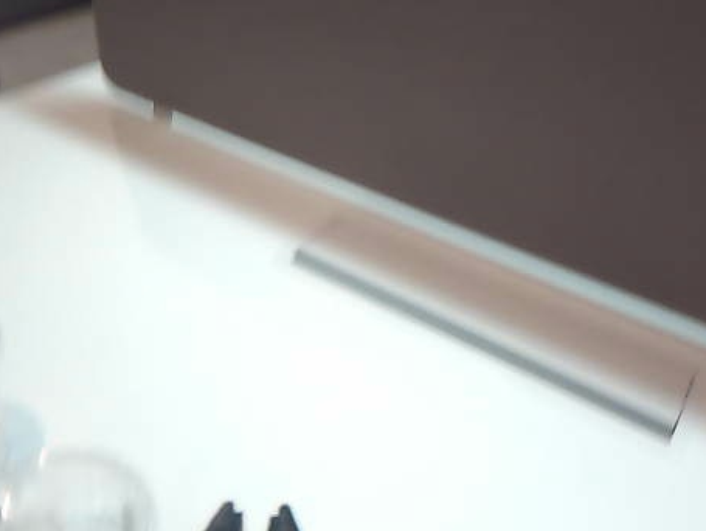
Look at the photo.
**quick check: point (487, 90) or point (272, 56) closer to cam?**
Point (487, 90)

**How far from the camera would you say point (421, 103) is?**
693 mm

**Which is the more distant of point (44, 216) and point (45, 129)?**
Point (45, 129)

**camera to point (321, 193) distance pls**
822 mm

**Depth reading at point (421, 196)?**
757 mm

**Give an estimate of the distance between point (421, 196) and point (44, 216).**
399 mm

